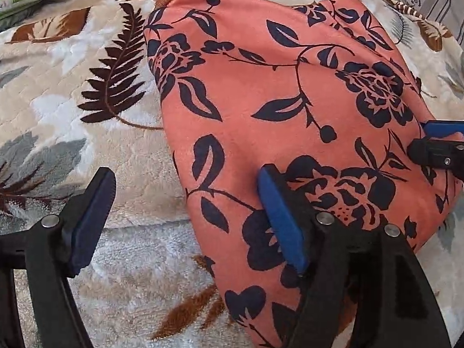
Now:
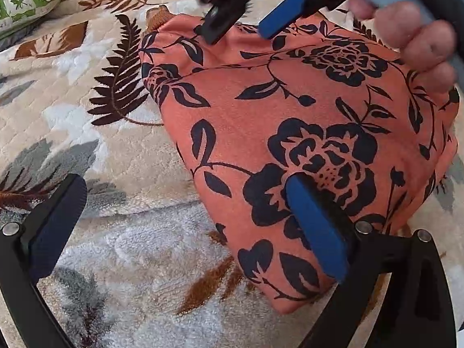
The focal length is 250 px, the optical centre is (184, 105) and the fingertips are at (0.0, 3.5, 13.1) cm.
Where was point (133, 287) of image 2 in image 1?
[107, 305]
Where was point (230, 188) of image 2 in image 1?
[228, 222]
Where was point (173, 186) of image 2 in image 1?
[161, 202]
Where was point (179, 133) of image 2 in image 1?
[180, 143]
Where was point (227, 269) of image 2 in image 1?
[210, 298]
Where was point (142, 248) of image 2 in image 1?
[121, 265]
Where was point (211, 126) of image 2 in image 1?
[220, 145]
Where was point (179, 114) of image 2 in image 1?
[182, 120]
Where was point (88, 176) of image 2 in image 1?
[71, 179]
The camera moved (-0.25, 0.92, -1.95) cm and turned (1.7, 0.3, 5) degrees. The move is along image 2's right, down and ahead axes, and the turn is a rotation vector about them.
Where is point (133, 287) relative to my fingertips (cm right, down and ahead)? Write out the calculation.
In image 1: (107, 305)
Lens distortion: too large to triangulate
Depth by eye ≈ 11.4 cm
Right of the camera ≈ -3.0 cm
Down from the camera ≈ 10.4 cm
Offset = (right, down, depth) - fingertips = (-3.0, 10.4, 11.4) - (0.0, 3.5, 13.1) = (-3.0, 6.9, -1.7) cm
Between the fingers? no
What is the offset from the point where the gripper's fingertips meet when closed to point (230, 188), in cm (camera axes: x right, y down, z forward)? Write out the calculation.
In image 1: (228, 222)
Lens distortion: too large to triangulate
Depth by eye ≈ 11.7 cm
Right of the camera ≈ 2.3 cm
Down from the camera ≈ 4.1 cm
Offset = (right, down, depth) - fingertips = (2.3, 4.1, 11.7) - (0.0, 3.5, 13.1) = (2.3, 0.6, -1.4) cm
Between the fingers? maybe
